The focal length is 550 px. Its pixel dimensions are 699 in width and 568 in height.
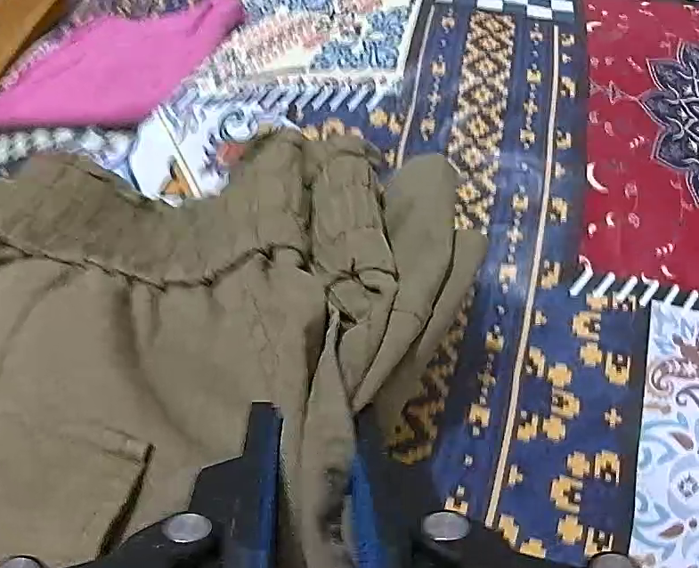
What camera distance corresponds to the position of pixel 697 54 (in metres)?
0.25

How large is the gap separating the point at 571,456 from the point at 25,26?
2.873ft

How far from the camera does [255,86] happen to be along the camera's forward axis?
1.010 ft

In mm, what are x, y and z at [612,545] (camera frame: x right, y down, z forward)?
(90, 86, 155)

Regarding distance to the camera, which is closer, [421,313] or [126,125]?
[421,313]

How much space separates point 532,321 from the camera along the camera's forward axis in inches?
8.32

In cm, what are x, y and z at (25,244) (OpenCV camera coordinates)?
(-12.3, -1.6, 18.4)

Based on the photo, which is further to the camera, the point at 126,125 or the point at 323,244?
the point at 126,125

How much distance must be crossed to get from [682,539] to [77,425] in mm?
202

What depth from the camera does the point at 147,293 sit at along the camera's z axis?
0.582 feet

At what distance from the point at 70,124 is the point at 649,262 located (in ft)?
1.35

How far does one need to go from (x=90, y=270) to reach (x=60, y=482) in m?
0.08

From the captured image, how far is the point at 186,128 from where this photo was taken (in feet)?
1.02

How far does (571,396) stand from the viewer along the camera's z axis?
192 millimetres

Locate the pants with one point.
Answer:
[5,341]

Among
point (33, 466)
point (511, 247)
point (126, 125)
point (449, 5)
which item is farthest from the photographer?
point (126, 125)

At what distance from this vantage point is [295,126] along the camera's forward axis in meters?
0.29

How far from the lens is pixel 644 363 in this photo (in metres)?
0.19
